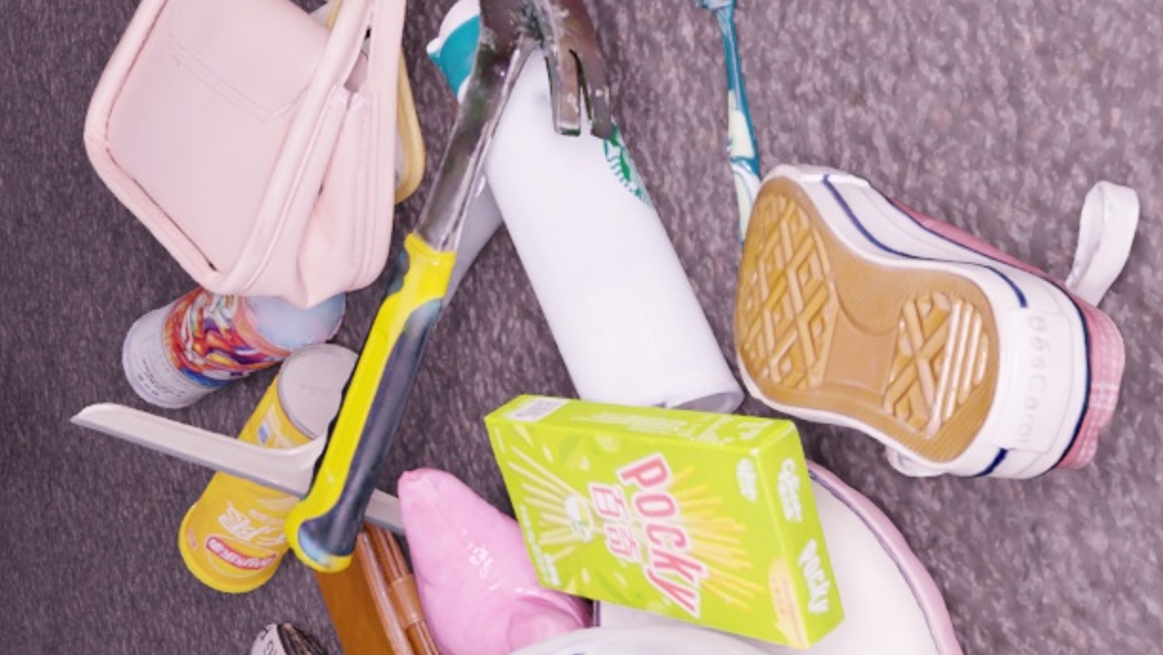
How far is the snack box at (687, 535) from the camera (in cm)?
70.6
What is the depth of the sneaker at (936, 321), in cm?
60.3
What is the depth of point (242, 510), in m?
1.06
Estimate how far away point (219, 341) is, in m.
1.10
